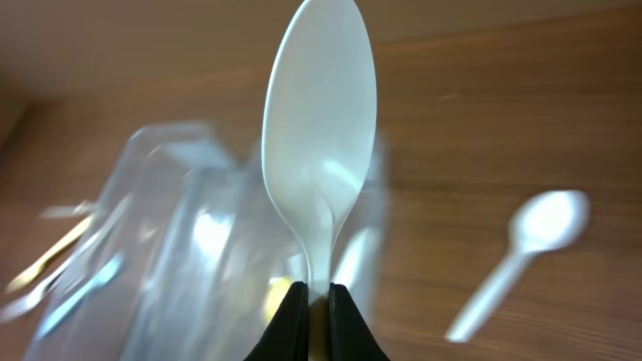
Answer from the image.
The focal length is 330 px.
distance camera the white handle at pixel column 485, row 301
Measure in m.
Maybe 0.289 m.
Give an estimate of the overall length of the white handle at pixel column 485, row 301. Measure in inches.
4.0 in or so.
